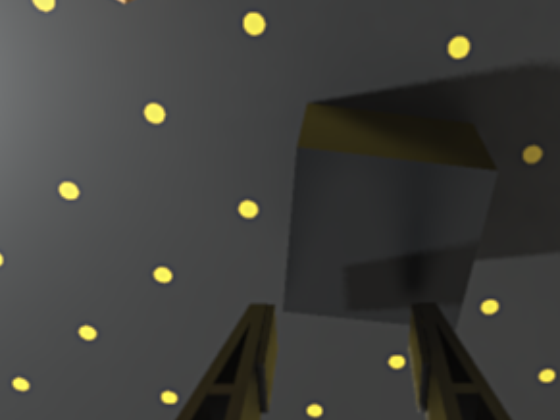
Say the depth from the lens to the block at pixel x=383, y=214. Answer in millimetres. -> Its depth is about 128 millimetres.
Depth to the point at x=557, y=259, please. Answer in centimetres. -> 16.1 centimetres.
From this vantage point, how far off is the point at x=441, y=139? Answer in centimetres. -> Looks like 13.5 centimetres.
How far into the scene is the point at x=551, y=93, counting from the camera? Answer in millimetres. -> The depth is 142 millimetres.
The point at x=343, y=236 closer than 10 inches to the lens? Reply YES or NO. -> YES
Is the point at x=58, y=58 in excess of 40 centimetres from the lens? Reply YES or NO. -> NO
